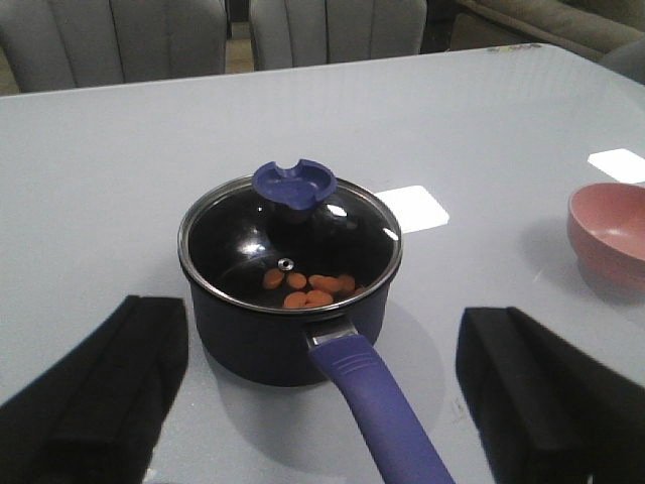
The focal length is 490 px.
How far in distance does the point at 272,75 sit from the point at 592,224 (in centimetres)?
57.5

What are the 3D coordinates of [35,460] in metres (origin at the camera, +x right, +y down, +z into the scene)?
(-0.037, 0.031, 0.063)

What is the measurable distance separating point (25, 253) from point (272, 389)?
0.940ft

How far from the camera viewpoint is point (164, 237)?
19.93 inches

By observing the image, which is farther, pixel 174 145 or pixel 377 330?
pixel 174 145

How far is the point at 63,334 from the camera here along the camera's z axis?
1.325ft

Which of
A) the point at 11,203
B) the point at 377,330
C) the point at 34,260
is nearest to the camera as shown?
the point at 377,330

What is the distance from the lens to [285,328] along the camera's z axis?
0.316 meters

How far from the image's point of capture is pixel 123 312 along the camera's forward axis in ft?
0.313

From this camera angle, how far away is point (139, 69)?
1242 mm

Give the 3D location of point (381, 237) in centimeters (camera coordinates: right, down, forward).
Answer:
(4.5, 1.4, 38.0)

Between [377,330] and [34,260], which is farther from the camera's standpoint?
[34,260]

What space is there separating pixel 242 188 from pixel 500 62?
0.752 metres

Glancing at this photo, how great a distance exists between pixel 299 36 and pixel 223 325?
1116 millimetres

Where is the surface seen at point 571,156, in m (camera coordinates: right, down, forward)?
(0.344, -0.087, 0.689)

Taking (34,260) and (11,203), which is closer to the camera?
(34,260)

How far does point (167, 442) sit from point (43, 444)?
305 millimetres

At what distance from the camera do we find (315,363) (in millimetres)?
299

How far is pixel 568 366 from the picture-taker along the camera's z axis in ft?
0.261

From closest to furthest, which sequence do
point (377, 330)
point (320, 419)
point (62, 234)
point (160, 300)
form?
1. point (160, 300)
2. point (320, 419)
3. point (377, 330)
4. point (62, 234)

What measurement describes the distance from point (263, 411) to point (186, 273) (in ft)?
0.374

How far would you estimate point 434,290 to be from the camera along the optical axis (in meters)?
0.464

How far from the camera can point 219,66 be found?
3.978 ft
